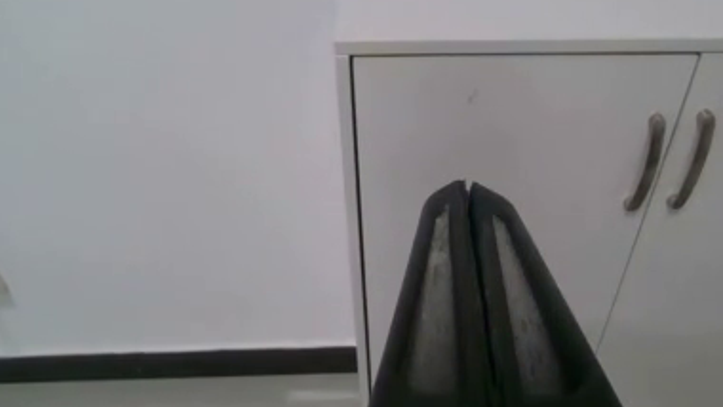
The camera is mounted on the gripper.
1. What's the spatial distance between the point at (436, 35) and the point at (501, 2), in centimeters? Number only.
6.8
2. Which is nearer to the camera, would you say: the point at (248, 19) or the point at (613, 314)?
point at (613, 314)
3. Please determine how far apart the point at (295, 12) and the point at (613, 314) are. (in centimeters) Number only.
40.6
